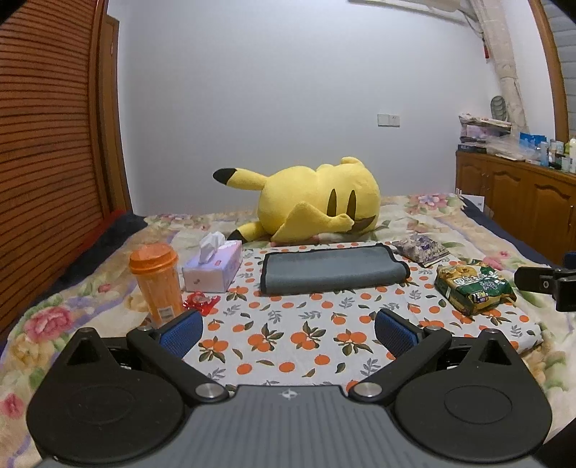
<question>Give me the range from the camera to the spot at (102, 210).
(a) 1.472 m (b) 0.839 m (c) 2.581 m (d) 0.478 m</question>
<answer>(b) 0.839 m</answer>
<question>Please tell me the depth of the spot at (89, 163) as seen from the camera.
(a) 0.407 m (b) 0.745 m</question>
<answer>(b) 0.745 m</answer>
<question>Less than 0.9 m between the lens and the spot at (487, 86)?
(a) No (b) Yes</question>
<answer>(a) No</answer>
